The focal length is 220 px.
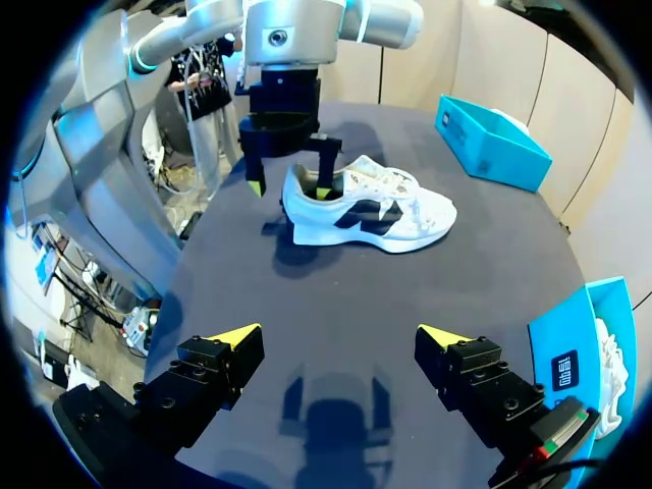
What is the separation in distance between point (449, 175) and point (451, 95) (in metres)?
1.672

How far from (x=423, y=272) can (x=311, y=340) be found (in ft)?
0.640

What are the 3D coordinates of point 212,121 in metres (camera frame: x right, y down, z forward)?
(-0.866, -0.874, 1.069)

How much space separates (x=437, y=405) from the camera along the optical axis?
200 mm

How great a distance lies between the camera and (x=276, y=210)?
40.0 centimetres

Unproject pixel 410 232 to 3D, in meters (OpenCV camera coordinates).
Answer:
(0.107, -0.027, 0.315)

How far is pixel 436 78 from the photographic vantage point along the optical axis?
125.7cm

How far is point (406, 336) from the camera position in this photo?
10.23 inches

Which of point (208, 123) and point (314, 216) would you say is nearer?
point (314, 216)

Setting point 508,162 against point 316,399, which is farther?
point 508,162

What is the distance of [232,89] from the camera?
60.69 inches

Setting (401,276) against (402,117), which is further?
(402,117)

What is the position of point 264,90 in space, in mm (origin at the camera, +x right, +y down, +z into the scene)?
(-78, -164, 164)

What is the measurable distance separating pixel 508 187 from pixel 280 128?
630 millimetres

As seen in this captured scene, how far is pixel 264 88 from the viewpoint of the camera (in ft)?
0.533

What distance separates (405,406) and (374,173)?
32.6 centimetres

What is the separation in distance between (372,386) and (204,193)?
2.052m

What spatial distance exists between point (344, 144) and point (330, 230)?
358mm

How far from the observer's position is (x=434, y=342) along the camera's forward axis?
0.298 feet

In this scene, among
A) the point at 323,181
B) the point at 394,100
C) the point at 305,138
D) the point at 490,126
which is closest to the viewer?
the point at 305,138

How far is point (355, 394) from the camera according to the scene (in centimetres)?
21.8

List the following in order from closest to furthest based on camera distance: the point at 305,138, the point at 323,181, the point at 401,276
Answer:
1. the point at 305,138
2. the point at 323,181
3. the point at 401,276

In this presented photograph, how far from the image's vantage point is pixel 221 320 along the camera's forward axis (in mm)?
271
